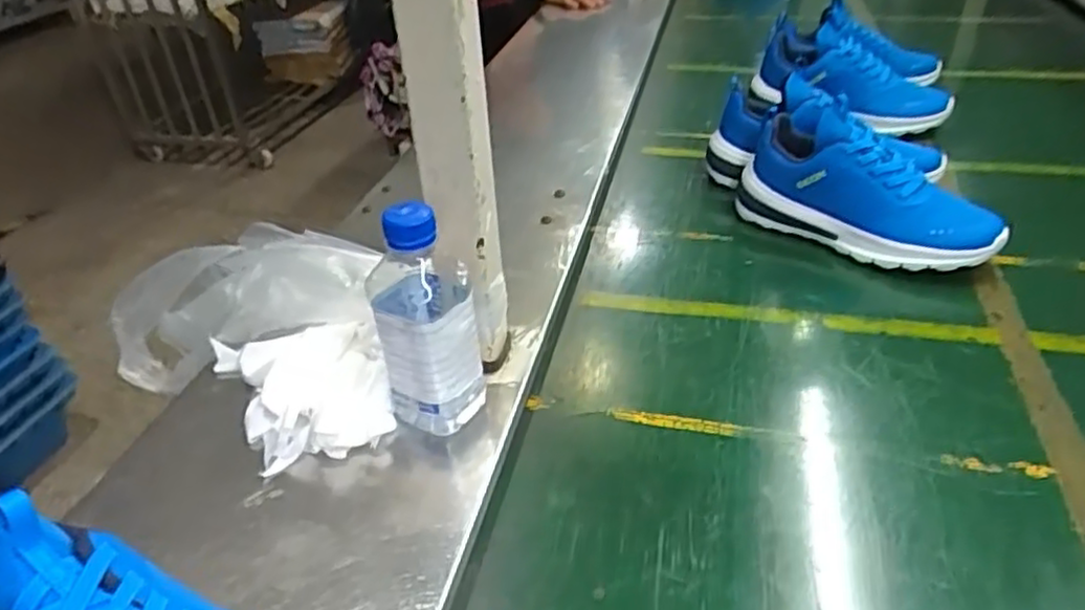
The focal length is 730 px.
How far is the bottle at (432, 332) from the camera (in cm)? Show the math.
Edges: (397, 202), (453, 433)
Real size ≈ 16.2 cm
Size in the image = √((453 − 397)² + (433 − 202)²) = 238 px
Distance = focal length × real size / size in the image = 730 × 16.2 / 238 = 49.7 cm
